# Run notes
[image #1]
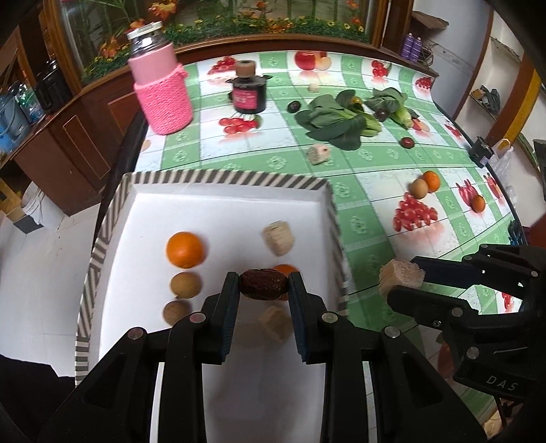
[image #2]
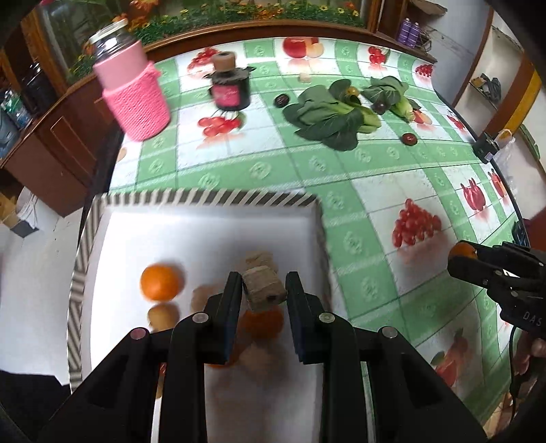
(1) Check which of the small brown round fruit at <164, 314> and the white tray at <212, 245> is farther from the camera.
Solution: The farther one is the white tray.
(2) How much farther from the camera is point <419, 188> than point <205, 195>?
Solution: Depth difference is 1.8 in.
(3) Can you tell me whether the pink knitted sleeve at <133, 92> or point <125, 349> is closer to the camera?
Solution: Point <125, 349> is in front.
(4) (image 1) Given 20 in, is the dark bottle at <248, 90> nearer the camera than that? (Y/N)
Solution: Y
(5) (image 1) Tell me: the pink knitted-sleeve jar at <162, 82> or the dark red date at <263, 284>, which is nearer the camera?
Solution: The dark red date sits closer.
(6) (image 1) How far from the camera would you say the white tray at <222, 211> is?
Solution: Its depth is about 8.6 in.
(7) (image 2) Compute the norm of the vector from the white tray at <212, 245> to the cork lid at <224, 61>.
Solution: It's about 9.0 in.
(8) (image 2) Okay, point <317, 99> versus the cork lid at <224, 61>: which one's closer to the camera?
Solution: The cork lid at <224, 61>, I think.
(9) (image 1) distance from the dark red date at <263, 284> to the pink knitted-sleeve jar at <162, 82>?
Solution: Somewhere around 11.2 in.
